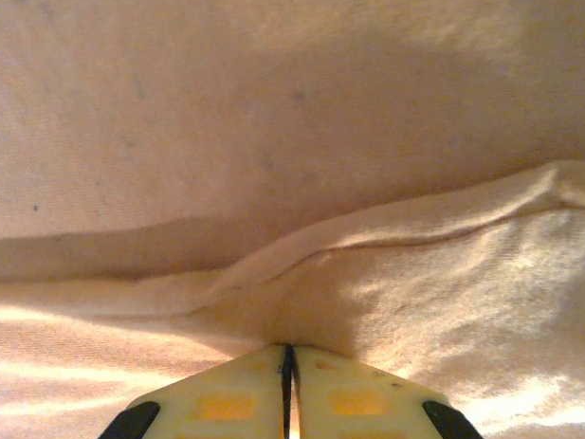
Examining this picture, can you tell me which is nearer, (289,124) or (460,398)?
(289,124)

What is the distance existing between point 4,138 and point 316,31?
0.06 metres

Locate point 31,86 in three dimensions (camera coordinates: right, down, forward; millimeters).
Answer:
(-45, -23, 63)

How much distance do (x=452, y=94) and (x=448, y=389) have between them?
7.8 centimetres

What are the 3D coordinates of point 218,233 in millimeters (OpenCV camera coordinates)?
(-16, 3, 80)

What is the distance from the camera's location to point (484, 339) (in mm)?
89

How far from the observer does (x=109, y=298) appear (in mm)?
87

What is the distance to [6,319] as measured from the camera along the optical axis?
0.09 metres

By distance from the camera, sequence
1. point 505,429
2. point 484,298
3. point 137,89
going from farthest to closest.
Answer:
1. point 505,429
2. point 484,298
3. point 137,89

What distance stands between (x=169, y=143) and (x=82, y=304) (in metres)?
0.05

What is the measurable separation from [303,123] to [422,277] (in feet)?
0.14

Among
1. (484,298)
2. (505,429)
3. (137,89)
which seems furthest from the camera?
(505,429)

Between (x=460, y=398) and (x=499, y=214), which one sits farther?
(x=460, y=398)

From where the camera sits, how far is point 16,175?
73 mm

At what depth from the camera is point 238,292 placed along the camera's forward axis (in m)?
0.09

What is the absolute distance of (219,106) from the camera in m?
0.07

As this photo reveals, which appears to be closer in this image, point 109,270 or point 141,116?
point 141,116

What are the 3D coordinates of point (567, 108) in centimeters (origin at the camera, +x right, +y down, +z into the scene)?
(4.6, -1.8, 6.1)

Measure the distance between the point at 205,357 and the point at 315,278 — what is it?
0.04 metres

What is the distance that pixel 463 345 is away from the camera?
90 millimetres

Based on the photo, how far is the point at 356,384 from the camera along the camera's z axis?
0.232 feet

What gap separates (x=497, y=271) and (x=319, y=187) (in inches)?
1.67

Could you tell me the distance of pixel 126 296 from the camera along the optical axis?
0.283 feet
